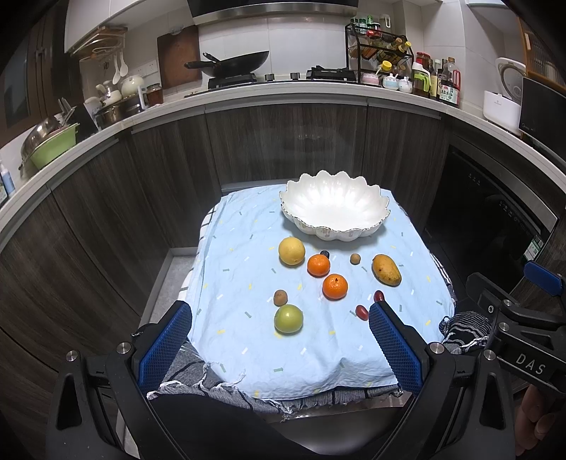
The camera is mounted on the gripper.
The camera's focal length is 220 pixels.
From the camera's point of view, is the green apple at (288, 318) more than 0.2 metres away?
Yes.
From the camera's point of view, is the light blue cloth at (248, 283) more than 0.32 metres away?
Yes.
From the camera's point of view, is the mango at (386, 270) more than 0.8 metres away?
No.
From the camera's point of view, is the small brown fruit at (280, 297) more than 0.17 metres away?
Yes.
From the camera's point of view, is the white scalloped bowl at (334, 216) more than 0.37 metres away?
Yes.
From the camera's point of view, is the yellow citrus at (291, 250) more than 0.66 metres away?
No.
